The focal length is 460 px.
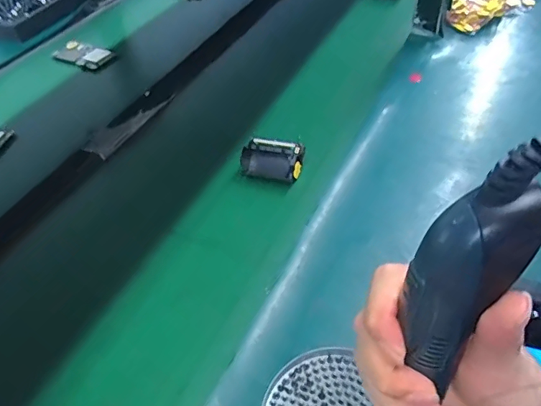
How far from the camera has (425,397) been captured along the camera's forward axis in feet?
0.775

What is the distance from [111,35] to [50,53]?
0.876 ft

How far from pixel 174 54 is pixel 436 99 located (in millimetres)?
667

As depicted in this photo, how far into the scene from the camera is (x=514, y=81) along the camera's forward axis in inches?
26.33

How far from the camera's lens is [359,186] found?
0.525 m

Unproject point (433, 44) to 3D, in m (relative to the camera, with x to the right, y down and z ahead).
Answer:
(0.266, -0.258, 0.751)

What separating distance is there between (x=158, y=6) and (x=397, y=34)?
1.864 feet

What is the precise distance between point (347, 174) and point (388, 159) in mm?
59

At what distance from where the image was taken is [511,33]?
78.0cm

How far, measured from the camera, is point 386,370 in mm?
235

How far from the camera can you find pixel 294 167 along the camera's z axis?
1.774 feet

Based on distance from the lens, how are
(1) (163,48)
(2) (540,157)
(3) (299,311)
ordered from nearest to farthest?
(2) (540,157) < (3) (299,311) < (1) (163,48)

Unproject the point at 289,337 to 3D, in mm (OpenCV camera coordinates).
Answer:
(17, 114, 396)

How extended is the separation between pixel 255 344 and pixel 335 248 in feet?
0.423

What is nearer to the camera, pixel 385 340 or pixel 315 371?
pixel 385 340

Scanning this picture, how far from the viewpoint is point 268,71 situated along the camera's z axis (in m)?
0.724

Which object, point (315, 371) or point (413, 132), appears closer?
point (315, 371)

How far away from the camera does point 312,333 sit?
39.7 centimetres

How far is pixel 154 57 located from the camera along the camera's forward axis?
1.098 meters

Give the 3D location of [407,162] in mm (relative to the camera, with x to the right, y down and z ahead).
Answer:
(167, -50, 563)

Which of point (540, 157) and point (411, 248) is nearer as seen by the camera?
point (540, 157)

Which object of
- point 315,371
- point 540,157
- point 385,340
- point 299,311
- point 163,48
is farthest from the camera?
point 163,48

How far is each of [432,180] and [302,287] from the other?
0.222 metres
